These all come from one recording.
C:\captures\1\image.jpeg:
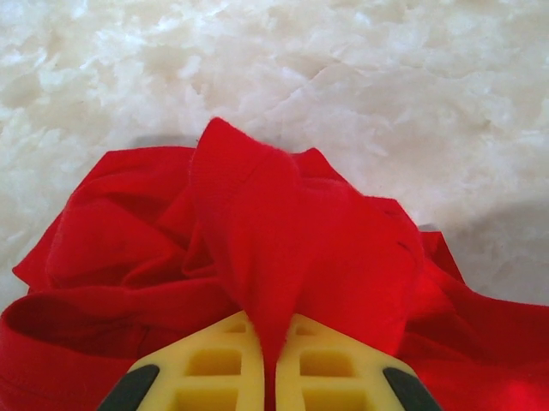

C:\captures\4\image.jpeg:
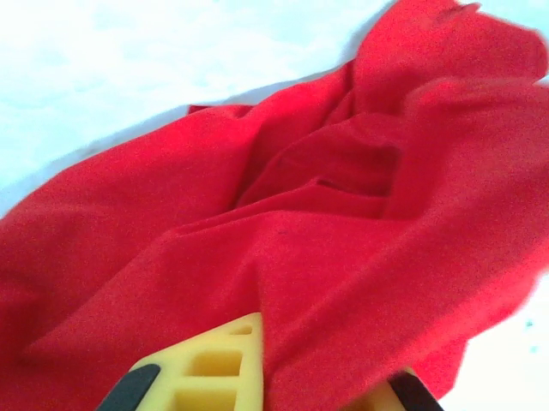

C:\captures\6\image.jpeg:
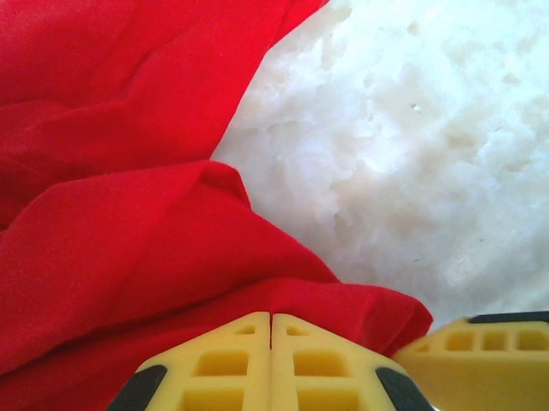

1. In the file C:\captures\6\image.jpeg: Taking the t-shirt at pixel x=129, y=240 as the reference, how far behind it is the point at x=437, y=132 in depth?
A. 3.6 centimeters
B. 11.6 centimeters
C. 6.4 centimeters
B.
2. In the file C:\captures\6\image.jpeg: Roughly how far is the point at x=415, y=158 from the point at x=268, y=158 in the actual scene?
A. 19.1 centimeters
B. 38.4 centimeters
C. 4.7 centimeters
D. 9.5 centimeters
D.
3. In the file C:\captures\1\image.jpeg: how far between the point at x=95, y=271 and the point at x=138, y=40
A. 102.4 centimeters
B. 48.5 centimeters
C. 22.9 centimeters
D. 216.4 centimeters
C.
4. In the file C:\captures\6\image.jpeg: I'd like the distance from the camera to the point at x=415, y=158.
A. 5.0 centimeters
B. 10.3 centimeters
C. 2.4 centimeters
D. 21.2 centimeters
D.
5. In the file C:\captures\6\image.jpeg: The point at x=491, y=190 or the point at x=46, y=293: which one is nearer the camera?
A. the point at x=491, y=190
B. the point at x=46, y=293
B.
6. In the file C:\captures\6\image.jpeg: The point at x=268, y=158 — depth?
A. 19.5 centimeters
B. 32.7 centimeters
A.
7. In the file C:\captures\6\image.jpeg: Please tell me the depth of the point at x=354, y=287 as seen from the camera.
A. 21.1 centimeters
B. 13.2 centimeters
B.
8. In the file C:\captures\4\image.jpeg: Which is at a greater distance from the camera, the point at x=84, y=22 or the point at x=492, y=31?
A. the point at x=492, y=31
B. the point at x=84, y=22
A.
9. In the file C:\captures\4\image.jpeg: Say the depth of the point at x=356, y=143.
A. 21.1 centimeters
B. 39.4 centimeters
A.
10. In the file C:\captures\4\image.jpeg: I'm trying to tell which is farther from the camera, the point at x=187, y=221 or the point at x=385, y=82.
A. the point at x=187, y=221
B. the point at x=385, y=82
B.
